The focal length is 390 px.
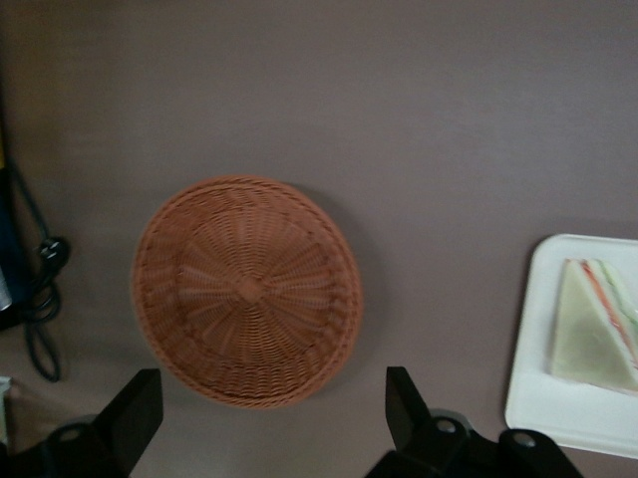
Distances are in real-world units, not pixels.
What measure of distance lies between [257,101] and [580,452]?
0.603 meters

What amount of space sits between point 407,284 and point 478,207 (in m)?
0.127

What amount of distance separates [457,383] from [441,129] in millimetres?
322

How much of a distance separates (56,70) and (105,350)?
15.81 inches

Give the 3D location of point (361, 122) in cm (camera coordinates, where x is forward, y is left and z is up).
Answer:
(46.6, -4.8, 14.6)

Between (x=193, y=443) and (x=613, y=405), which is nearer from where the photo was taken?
(x=613, y=405)

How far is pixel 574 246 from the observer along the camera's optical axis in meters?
0.448

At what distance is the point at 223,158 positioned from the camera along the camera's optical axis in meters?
0.501

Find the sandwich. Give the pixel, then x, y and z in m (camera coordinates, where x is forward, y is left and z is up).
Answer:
(593, 329), at (0.458, -0.324, -0.101)

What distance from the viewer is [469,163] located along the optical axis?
0.454m

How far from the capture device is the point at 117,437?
0.112m

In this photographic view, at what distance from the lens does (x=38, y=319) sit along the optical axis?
57.8 cm

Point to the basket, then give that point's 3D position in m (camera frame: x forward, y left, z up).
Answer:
(247,289), at (0.513, 0.098, -0.060)

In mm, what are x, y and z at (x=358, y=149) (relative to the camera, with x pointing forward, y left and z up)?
(472, -45, 115)

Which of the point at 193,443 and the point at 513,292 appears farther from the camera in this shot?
the point at 193,443

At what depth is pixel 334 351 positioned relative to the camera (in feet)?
1.518

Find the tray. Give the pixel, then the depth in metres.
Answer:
[533,398], 0.483 metres

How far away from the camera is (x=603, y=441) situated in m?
0.478

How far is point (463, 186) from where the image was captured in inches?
18.10

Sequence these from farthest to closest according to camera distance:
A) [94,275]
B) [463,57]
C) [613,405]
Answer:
[94,275], [613,405], [463,57]
